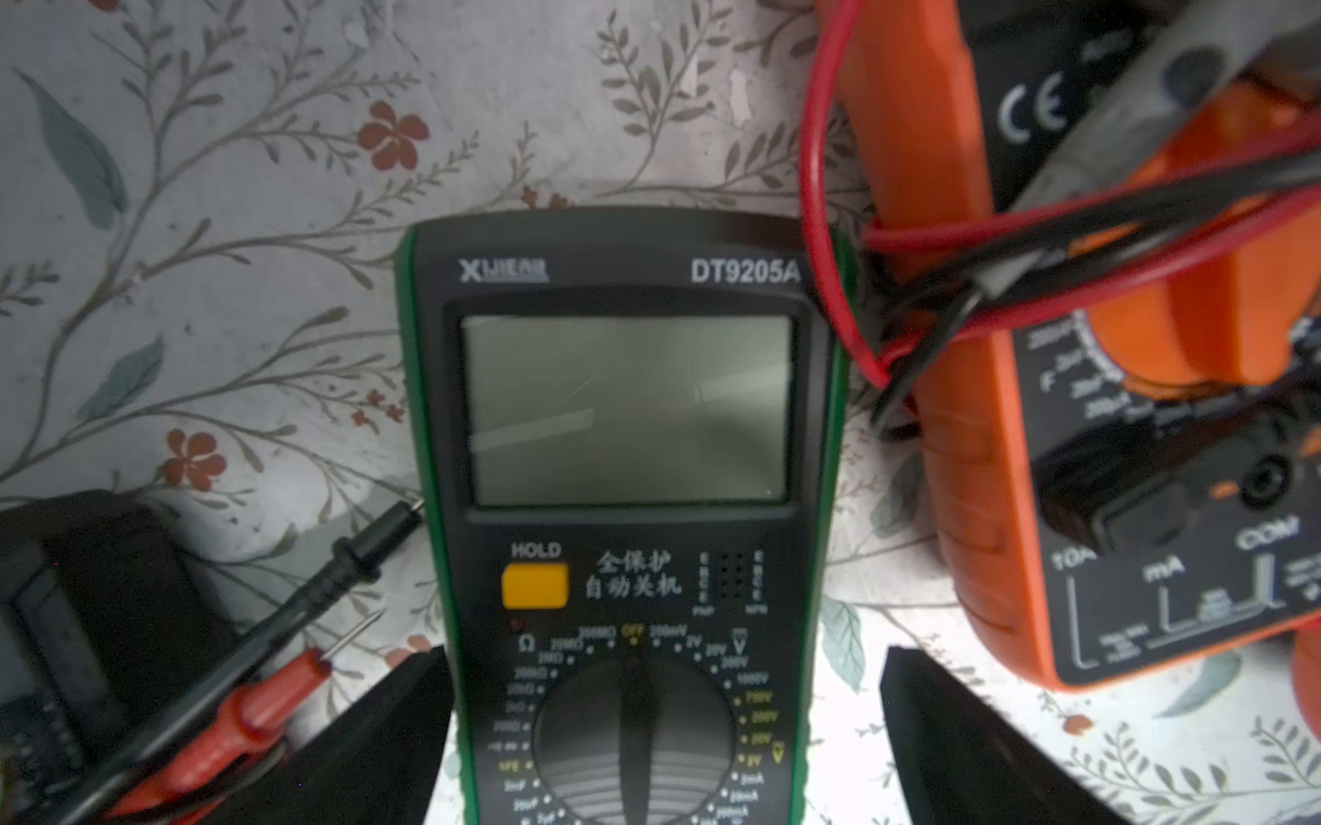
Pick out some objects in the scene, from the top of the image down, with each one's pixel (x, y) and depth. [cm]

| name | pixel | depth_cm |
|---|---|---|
| green black digital multimeter | [628, 421] | 8.5 |
| orange multimeter | [1129, 485] | 7.7 |
| black test probe | [356, 559] | 10.1 |

